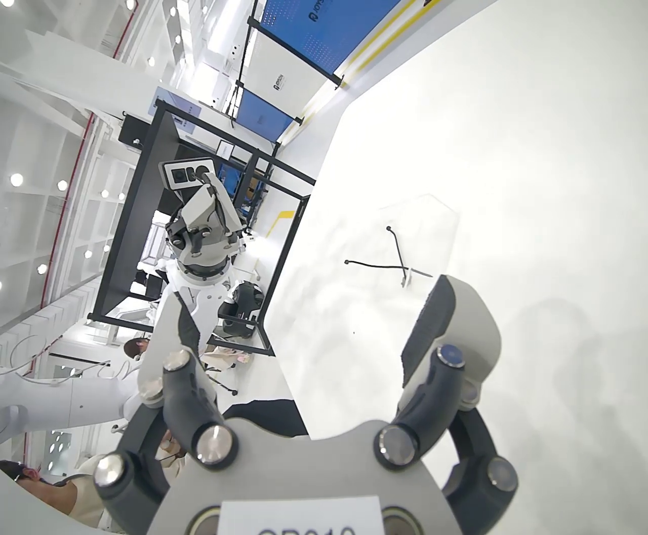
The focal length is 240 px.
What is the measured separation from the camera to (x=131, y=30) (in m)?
2.334

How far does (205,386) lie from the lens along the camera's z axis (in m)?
0.076

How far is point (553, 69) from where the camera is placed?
201 millimetres

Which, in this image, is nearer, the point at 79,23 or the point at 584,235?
the point at 584,235

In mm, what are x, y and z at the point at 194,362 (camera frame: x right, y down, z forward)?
(-40, 33, 80)

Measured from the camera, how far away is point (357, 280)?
35.1cm

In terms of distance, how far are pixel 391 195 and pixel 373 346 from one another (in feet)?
0.676

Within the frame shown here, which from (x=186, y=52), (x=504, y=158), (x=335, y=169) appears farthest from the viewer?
(x=186, y=52)

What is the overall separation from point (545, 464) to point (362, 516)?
16.4cm

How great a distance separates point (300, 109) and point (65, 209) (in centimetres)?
300.8

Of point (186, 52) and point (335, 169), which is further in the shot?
point (186, 52)

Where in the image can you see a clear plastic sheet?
(430,223)

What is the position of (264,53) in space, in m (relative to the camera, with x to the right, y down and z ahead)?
(-0.442, -1.714, 1.993)

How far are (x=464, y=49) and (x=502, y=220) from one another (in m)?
0.273

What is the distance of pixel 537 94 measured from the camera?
0.684ft

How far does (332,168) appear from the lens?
0.577 meters

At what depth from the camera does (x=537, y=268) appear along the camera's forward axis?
0.563 ft

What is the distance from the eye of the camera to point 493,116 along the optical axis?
244mm
